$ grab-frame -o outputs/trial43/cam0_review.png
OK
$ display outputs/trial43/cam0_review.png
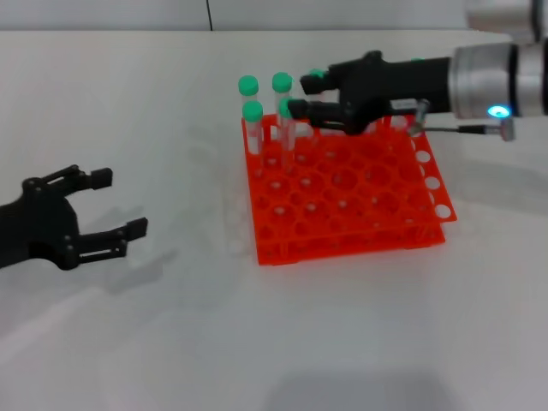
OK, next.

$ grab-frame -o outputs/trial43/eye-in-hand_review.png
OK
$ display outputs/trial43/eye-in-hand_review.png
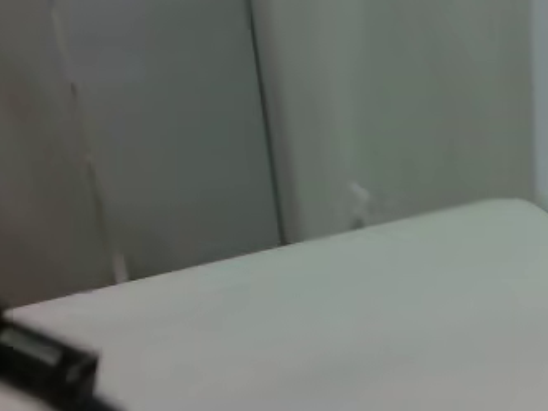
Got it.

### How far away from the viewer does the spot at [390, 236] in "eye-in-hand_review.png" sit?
75.3 cm

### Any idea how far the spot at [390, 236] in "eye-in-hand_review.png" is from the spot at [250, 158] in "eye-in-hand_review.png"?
142.7 cm

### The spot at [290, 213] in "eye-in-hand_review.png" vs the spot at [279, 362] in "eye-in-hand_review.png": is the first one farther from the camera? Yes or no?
yes

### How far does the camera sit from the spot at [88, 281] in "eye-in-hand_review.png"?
223.3 cm

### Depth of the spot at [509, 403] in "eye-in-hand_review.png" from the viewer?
53.9 cm

